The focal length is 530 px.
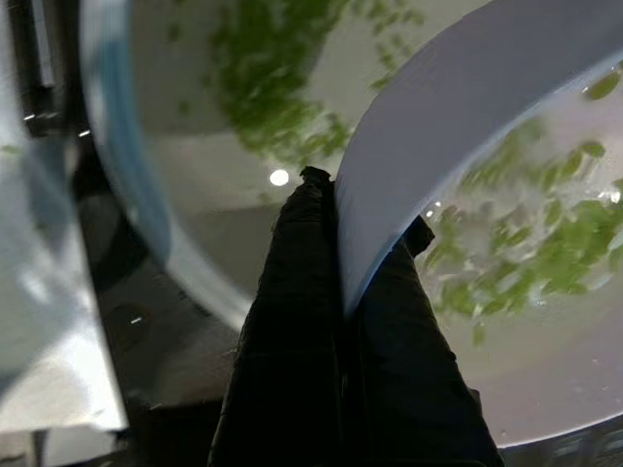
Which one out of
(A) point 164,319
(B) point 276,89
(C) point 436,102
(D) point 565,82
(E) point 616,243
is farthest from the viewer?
(B) point 276,89

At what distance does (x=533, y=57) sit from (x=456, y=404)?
0.058 meters

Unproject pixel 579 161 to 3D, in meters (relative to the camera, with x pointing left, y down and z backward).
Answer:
(-0.078, -0.021, -0.157)

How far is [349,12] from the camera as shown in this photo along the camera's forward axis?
0.308 metres

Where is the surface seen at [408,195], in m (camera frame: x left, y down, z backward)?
(-0.017, -0.007, -0.092)

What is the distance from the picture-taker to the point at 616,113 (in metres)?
0.148

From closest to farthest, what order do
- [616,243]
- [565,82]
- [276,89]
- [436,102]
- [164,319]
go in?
[565,82]
[436,102]
[616,243]
[164,319]
[276,89]

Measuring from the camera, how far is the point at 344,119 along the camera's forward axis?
324mm

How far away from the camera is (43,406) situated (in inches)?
14.85

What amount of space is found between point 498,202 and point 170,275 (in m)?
0.122

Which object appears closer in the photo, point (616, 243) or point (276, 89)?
point (616, 243)

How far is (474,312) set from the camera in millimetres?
172

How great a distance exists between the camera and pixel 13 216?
32.5cm

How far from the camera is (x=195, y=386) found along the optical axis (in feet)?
0.679

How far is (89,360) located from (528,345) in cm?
31.2

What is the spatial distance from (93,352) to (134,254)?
211 millimetres

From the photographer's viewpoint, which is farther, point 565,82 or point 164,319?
point 164,319

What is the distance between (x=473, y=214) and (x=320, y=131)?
0.174 metres

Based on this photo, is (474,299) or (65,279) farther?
(65,279)

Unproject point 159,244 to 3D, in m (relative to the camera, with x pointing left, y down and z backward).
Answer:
(0.057, 0.004, -0.193)

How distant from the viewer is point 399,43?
1.055 ft

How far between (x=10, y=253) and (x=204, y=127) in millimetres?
160

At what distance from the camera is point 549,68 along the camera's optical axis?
8.4cm
